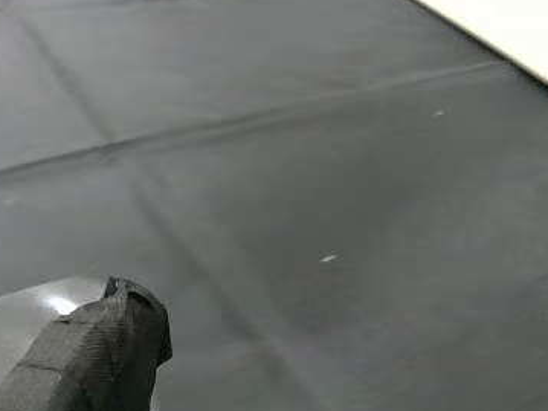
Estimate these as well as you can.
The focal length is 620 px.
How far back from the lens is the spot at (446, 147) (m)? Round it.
Around 0.28 m
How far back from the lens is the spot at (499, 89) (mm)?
Around 329 mm
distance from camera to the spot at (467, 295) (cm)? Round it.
Around 19 cm
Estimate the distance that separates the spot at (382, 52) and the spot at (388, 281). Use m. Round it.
Around 0.21 m
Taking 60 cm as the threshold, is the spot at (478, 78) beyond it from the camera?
No
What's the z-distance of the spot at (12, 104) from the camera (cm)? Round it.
Around 31 cm
